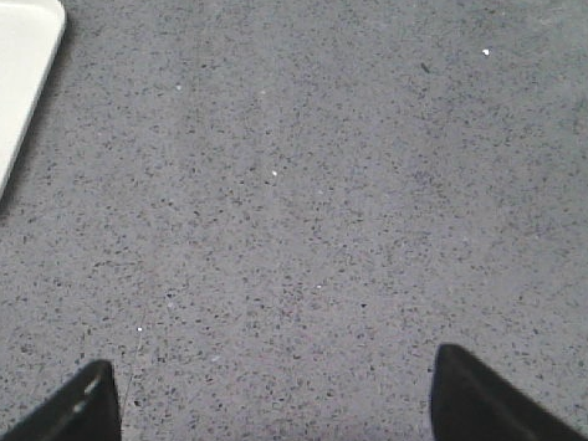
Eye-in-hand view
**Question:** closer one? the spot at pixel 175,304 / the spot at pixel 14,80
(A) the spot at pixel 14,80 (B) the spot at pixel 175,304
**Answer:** (B)

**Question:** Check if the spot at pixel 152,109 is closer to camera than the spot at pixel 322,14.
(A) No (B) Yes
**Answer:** (B)

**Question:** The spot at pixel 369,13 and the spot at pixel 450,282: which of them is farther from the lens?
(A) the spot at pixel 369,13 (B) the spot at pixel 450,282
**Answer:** (A)

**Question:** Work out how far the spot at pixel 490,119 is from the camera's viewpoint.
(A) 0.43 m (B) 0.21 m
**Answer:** (A)

